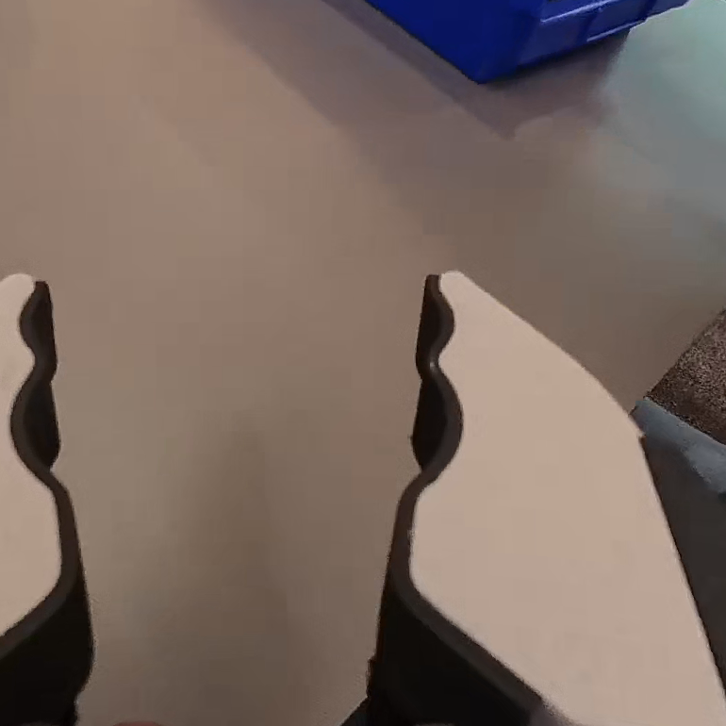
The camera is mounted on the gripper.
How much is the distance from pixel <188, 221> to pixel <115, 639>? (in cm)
approx. 17.1 centimeters
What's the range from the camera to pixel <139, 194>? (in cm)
approx. 30.6 centimeters
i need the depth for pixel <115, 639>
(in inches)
approx. 7.9 inches
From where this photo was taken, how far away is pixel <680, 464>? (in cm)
approx. 9.3 centimeters
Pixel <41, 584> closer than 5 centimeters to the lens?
nope
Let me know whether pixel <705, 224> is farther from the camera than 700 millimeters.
nope
